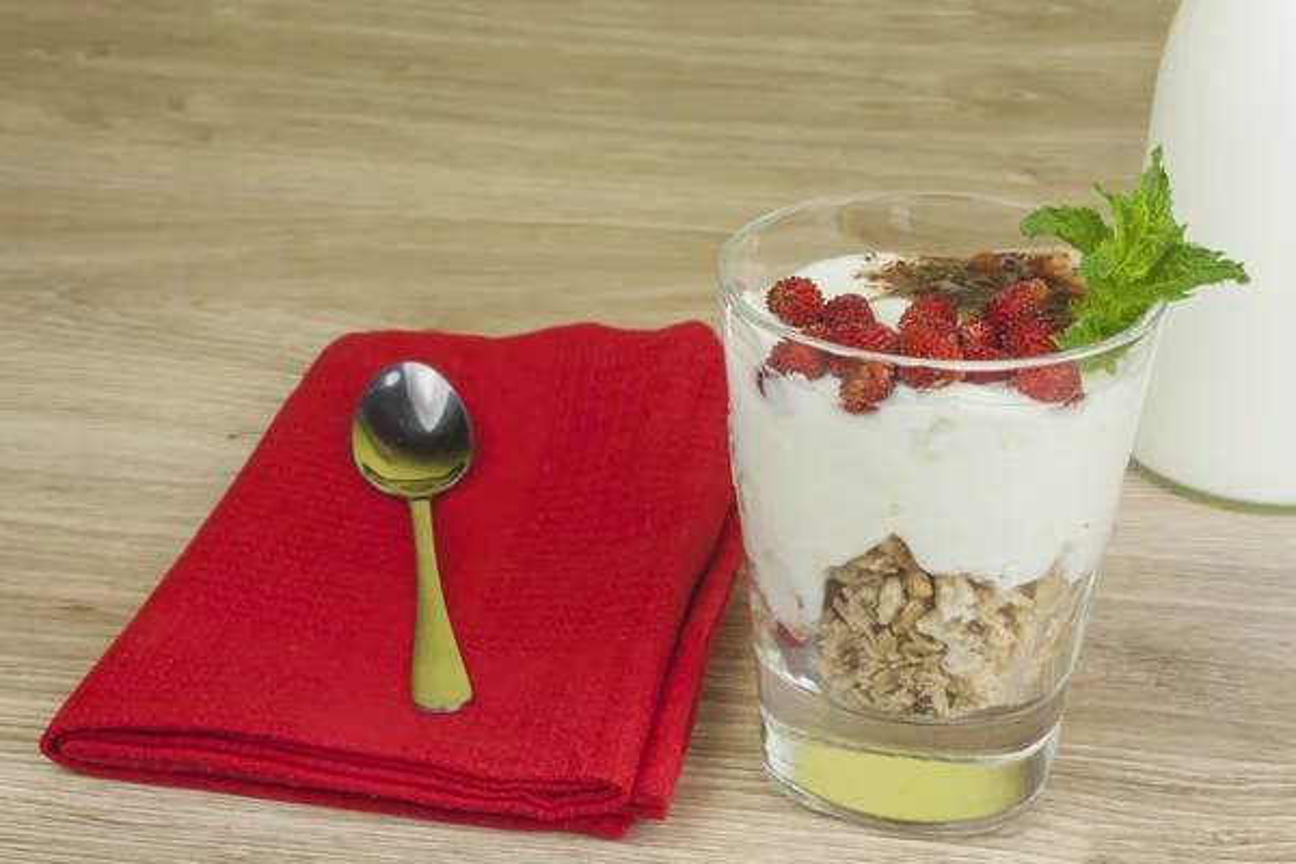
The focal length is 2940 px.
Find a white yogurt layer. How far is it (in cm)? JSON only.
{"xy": [921, 469], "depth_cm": 54.9}
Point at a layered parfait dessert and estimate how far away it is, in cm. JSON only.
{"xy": [947, 450], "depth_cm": 54.7}
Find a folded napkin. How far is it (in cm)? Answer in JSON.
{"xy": [515, 569], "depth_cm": 66.3}
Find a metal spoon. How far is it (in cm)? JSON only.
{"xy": [413, 471], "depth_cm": 69.2}
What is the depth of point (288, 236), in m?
0.86
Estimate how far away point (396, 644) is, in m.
0.64
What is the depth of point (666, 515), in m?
0.67
